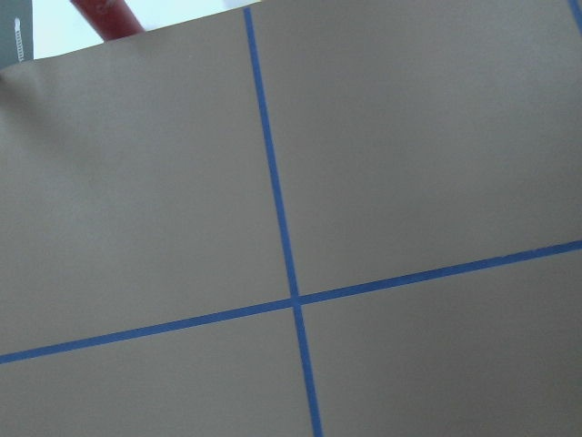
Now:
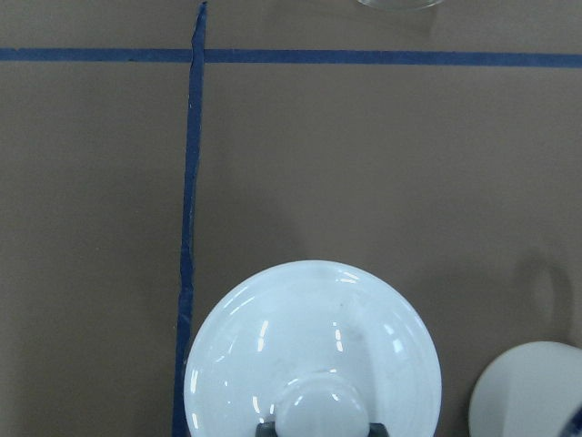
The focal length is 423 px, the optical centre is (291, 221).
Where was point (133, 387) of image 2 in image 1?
out of view
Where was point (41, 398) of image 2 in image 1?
out of view
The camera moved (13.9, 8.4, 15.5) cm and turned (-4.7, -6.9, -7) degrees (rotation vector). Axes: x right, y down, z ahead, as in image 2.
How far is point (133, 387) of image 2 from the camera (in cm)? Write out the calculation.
In image 1: out of view, so can't triangulate
Depth by eye ≈ 27.6 cm
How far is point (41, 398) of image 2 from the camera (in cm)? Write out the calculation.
In image 1: out of view, so can't triangulate
Depth by eye ≈ 27.6 cm
